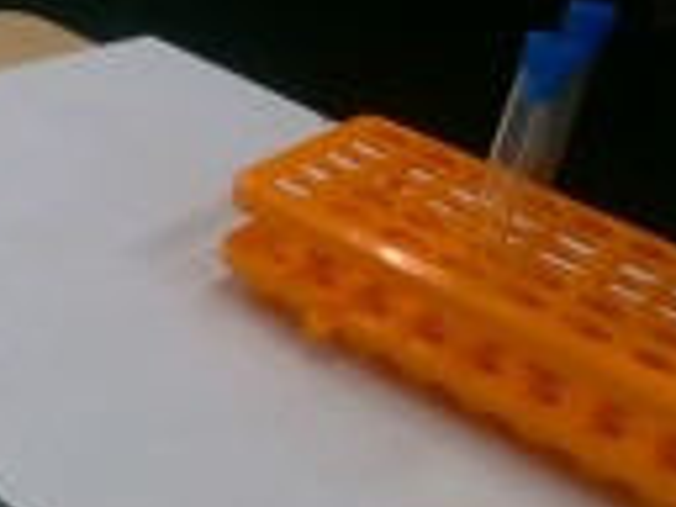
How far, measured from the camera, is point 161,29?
4.877ft

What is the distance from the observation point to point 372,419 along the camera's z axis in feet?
1.338

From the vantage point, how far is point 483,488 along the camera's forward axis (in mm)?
394

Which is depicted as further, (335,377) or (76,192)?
(76,192)

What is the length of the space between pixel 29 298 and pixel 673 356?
0.216 meters

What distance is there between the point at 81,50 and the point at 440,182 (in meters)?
0.300

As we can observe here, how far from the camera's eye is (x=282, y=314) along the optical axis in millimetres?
451

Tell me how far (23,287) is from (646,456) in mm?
216

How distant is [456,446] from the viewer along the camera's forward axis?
1.344 feet

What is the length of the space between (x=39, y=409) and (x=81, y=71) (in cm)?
30.3

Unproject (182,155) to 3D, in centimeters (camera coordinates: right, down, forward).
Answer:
(-7.5, -4.7, 55.2)

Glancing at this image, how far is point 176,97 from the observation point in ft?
2.027

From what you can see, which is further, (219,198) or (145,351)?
(219,198)

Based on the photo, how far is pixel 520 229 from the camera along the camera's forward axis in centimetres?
46.3

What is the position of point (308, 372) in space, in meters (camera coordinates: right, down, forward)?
(-0.012, 0.043, 0.422)

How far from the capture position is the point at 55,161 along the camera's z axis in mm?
507

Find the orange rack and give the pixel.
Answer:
[514,298]
